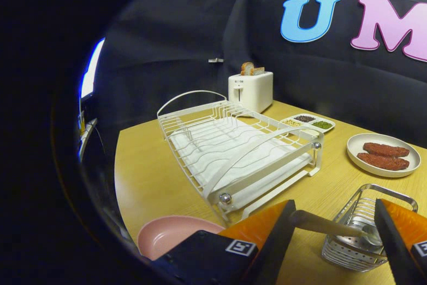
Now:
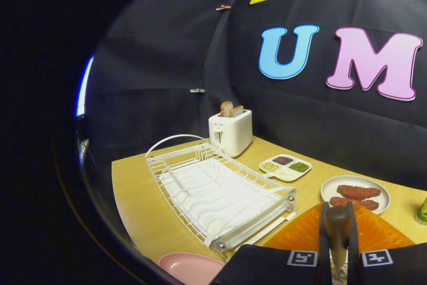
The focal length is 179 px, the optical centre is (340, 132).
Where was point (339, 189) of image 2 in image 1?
[366, 146]
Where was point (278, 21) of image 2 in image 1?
out of view
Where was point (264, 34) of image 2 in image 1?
[286, 3]
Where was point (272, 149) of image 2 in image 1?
[293, 110]
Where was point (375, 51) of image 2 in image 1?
[400, 17]
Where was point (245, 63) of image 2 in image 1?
[266, 30]
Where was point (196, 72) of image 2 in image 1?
[214, 43]
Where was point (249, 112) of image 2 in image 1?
[270, 74]
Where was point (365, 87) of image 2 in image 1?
[390, 48]
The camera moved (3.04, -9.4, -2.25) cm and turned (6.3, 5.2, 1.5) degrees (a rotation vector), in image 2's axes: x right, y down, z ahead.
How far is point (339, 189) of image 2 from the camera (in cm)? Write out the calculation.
Same point in image 1: (366, 146)
Lens distortion: too large to triangulate
Estimated depth: about 49.0 cm
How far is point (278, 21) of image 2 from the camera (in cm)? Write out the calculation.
Same point in image 1: out of view, so can't triangulate
Estimated depth: about 65.2 cm
